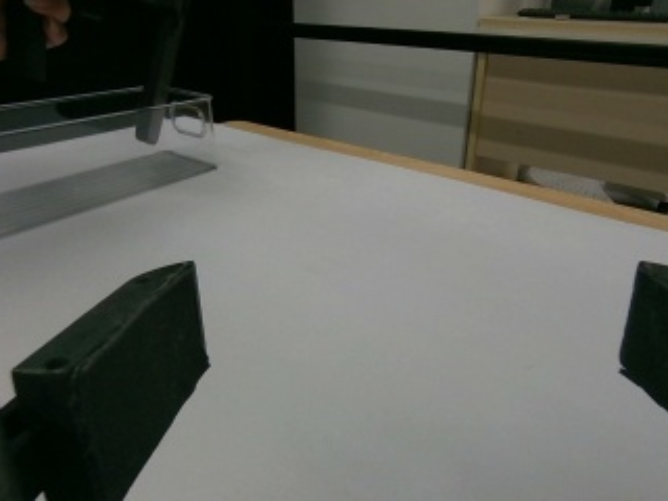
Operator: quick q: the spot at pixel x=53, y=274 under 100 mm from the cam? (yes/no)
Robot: No
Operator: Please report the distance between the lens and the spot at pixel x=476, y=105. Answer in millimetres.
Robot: 1453
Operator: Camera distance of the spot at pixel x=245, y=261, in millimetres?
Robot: 320
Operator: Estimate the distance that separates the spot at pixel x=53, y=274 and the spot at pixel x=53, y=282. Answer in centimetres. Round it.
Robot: 1
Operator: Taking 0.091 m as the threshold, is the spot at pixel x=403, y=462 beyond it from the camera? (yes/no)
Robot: Yes
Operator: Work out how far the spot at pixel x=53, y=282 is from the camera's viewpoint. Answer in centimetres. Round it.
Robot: 30
